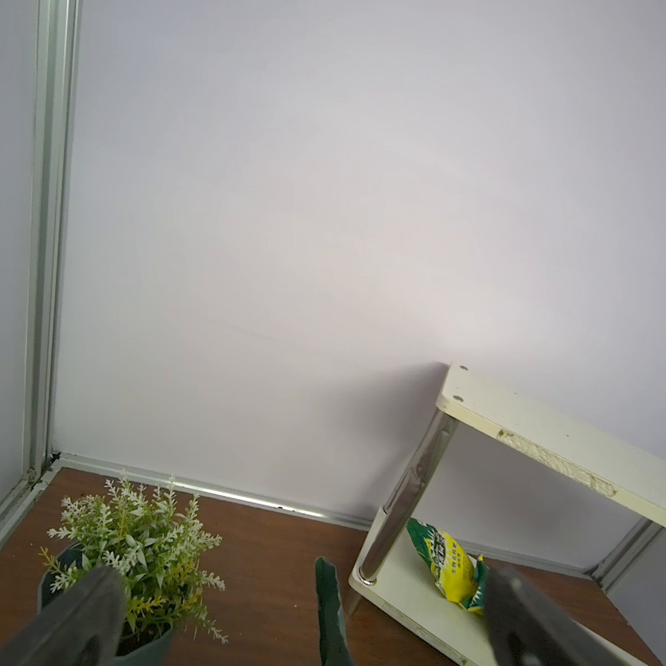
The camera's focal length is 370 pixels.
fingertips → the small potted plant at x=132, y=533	312 millimeters
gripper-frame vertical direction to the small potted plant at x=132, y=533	down
